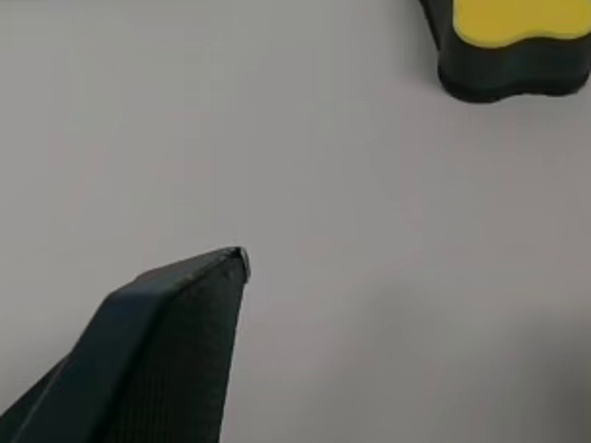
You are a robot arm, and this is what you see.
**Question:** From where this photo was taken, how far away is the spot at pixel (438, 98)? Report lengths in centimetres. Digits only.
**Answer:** 18.4

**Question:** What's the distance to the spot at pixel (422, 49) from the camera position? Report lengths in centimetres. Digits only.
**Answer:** 19.7

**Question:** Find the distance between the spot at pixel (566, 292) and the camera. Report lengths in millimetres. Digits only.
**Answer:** 141

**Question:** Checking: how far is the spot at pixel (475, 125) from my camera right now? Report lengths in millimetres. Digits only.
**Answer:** 177

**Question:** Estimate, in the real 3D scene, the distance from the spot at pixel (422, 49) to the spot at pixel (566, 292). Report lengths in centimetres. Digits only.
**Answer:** 8.3

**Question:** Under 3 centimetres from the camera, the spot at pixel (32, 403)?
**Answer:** No.

